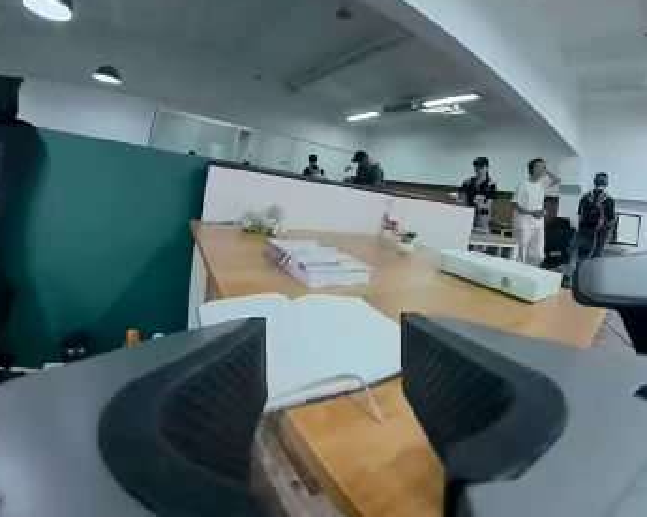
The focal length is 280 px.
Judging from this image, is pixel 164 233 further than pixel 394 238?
No

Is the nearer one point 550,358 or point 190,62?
point 550,358

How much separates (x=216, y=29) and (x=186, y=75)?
1160 millimetres

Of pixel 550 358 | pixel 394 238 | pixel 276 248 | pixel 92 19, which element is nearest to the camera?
pixel 550 358

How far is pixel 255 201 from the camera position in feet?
3.382

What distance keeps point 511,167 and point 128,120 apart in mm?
7016

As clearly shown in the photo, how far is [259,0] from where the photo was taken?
263.8 centimetres

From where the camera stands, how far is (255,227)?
92.9 cm

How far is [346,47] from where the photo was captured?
12.037 feet

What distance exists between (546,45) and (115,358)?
14.732 ft

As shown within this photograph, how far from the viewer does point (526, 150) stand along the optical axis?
163.29 inches

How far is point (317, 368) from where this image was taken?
0.299 m

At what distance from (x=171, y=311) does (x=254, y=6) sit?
395.5 centimetres

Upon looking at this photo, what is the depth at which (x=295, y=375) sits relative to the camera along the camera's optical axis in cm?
28.2

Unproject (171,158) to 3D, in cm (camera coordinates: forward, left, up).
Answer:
(89.7, 54.9, 33.4)

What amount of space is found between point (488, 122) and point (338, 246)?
5.444 meters

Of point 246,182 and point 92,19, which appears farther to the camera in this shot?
point 92,19

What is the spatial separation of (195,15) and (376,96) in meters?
3.778

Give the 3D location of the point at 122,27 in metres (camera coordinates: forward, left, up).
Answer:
(3.121, 3.508, 3.635)

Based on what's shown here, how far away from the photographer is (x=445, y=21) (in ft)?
4.445

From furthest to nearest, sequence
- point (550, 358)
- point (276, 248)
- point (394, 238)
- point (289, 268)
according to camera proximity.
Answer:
1. point (394, 238)
2. point (276, 248)
3. point (289, 268)
4. point (550, 358)

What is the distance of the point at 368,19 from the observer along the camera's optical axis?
2827mm

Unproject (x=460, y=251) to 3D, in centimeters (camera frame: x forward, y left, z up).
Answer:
(87.1, -44.1, 0.7)
